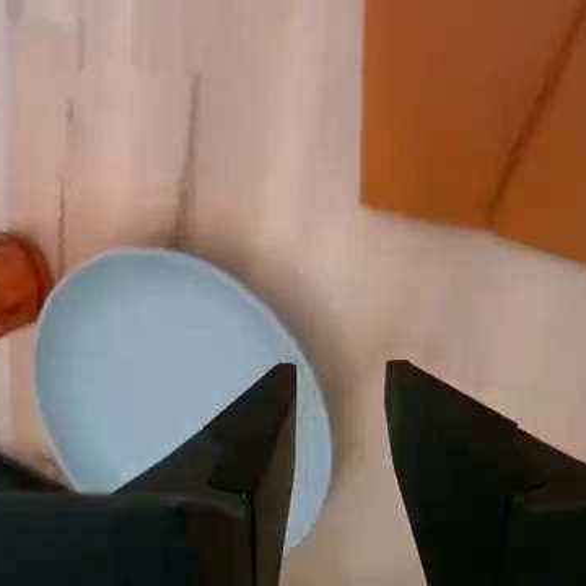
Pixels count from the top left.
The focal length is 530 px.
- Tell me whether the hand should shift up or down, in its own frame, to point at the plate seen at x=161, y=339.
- down
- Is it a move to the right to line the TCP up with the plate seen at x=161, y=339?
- no
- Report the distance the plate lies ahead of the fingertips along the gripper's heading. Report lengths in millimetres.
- around 187 millimeters
